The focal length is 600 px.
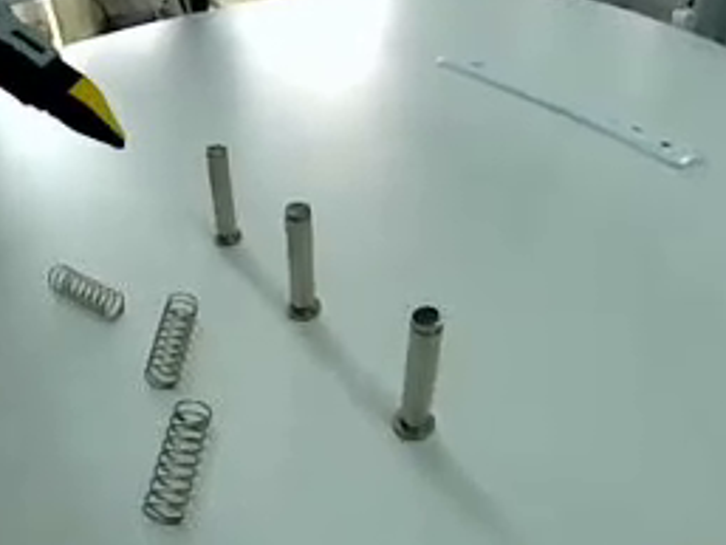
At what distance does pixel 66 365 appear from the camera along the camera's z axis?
10.21 inches

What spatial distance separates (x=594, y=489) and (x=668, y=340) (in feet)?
0.356

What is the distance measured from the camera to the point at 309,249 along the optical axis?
0.270 meters

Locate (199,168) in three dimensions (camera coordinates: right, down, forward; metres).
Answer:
(-0.118, -0.077, 0.423)

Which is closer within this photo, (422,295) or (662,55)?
(422,295)

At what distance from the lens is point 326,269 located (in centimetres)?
32.5

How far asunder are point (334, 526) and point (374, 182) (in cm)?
25.4

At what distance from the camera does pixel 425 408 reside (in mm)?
228

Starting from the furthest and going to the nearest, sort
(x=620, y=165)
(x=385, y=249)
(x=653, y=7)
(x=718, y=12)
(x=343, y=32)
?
(x=653, y=7) → (x=718, y=12) → (x=343, y=32) → (x=620, y=165) → (x=385, y=249)

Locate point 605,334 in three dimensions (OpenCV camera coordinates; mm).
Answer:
(125, 31, 288)

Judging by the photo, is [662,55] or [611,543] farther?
[662,55]

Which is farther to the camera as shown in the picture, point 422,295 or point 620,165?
point 620,165

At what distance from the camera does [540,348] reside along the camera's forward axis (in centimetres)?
27.9

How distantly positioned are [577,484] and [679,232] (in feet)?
0.738

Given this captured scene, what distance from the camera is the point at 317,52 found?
65.6cm

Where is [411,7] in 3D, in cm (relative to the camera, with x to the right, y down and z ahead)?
(8.5, -41.2, 87.1)

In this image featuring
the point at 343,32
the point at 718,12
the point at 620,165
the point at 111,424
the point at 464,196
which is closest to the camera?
the point at 111,424

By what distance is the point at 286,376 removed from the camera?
0.262 m

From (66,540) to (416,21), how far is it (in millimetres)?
778

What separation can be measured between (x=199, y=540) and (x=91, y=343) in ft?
0.411

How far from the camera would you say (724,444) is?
0.230 meters

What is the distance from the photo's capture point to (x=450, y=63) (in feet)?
2.064

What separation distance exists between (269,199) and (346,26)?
0.475 meters
